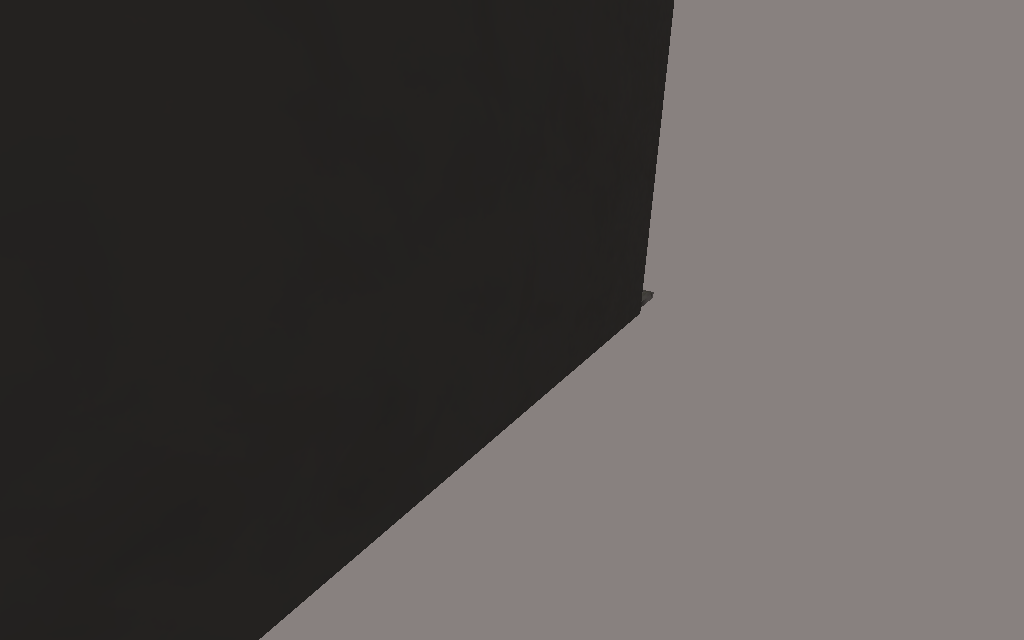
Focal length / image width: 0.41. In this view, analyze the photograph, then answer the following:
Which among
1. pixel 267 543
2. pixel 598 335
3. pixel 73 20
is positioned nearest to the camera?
pixel 73 20

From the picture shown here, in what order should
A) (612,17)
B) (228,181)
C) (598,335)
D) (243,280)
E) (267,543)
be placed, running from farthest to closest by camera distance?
1. (598,335)
2. (612,17)
3. (267,543)
4. (243,280)
5. (228,181)

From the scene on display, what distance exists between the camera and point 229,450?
1.021 meters

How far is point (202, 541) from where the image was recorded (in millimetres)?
1017

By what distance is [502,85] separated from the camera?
1.499 meters

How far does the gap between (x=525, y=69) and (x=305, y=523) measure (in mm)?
1651

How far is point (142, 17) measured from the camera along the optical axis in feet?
2.425

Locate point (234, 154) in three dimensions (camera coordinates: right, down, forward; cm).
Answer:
(-56.9, -33.9, 89.4)

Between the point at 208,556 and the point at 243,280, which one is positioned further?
the point at 208,556

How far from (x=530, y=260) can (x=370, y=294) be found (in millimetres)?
826

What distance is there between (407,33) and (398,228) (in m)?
0.509

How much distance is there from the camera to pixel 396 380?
4.607ft

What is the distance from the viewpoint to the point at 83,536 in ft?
2.731

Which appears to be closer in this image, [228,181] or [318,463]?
[228,181]

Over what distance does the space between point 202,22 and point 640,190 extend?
7.845 feet

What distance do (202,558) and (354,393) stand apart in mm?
504

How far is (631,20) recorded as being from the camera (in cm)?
214.7

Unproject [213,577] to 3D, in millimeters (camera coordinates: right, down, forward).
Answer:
(-724, 624, 1058)

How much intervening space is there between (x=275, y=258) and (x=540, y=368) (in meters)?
1.419

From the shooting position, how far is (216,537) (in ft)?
3.417

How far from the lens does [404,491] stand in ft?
5.107

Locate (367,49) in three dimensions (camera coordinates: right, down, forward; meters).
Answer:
(-0.356, -0.667, 1.076)

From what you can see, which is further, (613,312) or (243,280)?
(613,312)
